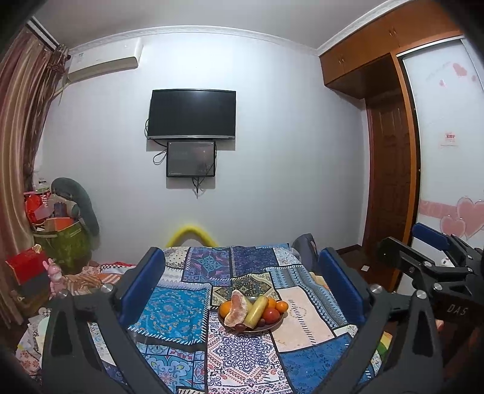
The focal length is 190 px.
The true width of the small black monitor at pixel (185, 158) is 39.2cm.
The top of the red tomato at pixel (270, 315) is 4.4cm above the bed.
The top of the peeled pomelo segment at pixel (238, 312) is 9.0cm above the bed.
